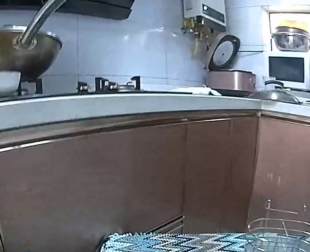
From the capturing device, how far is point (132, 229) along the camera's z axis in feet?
2.195

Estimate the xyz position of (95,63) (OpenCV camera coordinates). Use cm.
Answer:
(-26.6, -30.1, 120.9)

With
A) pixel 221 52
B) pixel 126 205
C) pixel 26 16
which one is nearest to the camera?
pixel 126 205

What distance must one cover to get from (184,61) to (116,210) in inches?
49.86

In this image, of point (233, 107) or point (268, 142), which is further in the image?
point (268, 142)

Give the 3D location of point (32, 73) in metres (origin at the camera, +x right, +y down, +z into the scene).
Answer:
(-0.326, -0.157, 0.675)

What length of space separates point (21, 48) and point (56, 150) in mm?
273

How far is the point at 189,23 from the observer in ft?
5.325

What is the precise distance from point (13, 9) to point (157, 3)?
0.850 metres

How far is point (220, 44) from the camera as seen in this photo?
1.675 m

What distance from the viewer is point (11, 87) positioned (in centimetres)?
52.7

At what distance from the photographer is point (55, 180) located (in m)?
0.492

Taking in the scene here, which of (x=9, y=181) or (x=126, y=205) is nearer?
(x=9, y=181)

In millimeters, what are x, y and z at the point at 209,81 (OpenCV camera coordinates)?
(358, -297, 1722)

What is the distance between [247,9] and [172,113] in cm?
146.5

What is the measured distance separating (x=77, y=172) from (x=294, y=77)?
153.2 centimetres

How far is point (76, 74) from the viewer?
3.741ft

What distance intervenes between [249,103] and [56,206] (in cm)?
90.2

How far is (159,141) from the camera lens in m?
0.715

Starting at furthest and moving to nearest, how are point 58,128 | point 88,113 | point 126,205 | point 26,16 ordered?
point 26,16 > point 126,205 > point 88,113 > point 58,128

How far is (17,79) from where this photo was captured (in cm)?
54.4

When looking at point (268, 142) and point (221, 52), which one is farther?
point (221, 52)

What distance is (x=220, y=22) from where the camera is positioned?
1712 millimetres
